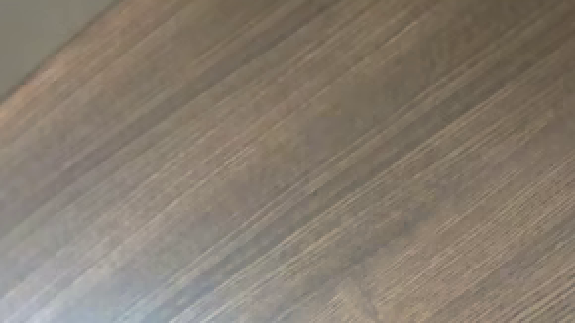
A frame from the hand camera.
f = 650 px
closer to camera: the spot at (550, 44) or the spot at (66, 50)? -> The spot at (550, 44)
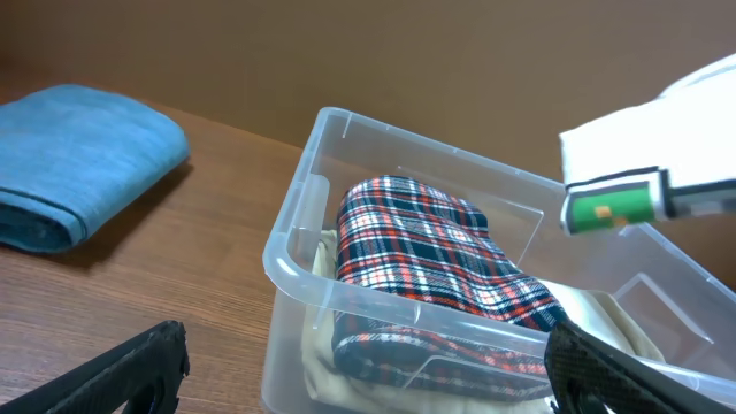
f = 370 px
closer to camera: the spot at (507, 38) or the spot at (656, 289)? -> The spot at (656, 289)
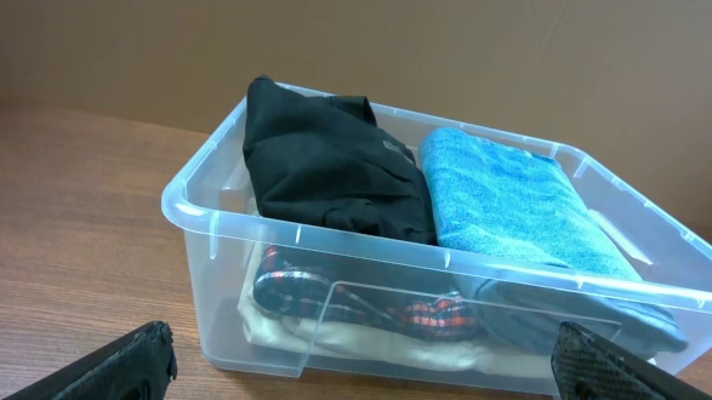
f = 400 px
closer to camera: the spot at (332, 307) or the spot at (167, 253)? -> The spot at (332, 307)
